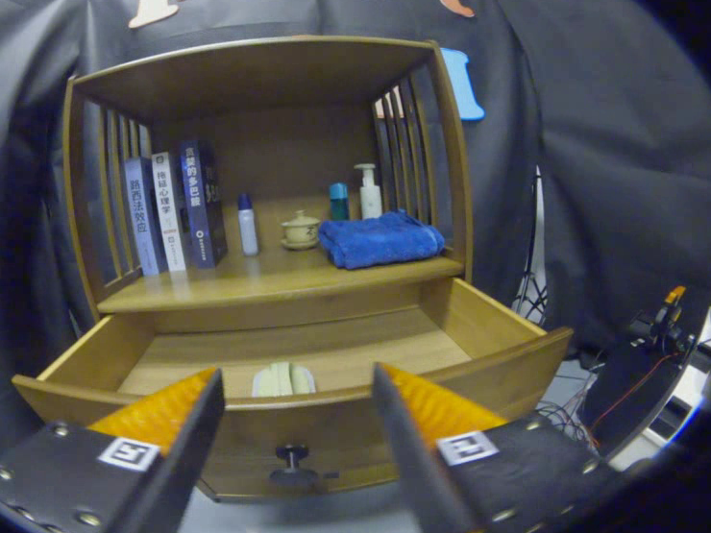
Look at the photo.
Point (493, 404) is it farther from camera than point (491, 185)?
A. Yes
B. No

B

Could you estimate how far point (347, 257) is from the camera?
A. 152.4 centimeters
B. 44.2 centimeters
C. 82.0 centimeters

B

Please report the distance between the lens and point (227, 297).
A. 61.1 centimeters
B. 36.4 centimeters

B

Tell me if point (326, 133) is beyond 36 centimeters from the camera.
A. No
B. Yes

B

